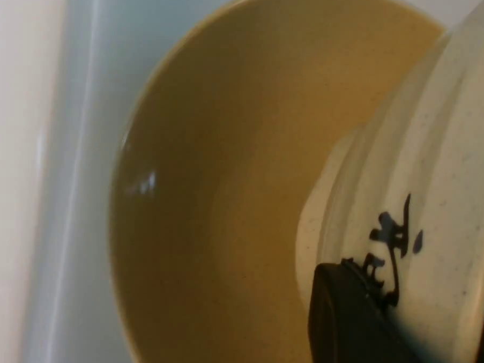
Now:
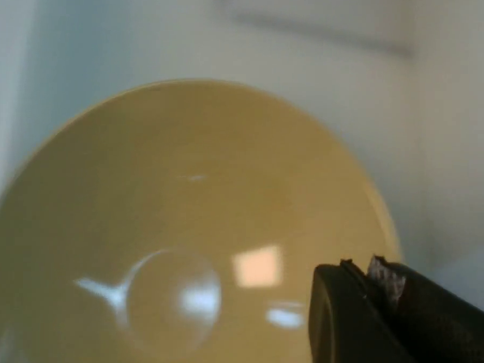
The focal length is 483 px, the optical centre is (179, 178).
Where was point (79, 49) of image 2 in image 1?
out of view
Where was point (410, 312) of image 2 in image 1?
on the gripper
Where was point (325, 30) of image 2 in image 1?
out of view
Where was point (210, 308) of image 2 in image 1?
hidden
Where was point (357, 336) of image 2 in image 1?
on the gripper
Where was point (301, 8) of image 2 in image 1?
out of view
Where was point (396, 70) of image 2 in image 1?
out of view
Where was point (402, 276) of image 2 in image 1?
on the gripper
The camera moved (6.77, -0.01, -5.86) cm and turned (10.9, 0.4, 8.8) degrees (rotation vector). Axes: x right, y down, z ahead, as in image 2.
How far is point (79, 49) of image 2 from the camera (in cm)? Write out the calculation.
In image 1: out of view, so can't triangulate
Depth ≈ 38.4 cm
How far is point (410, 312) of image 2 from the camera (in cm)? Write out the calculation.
In image 1: it moves with the camera, so can't triangulate
Depth ≈ 9.4 cm
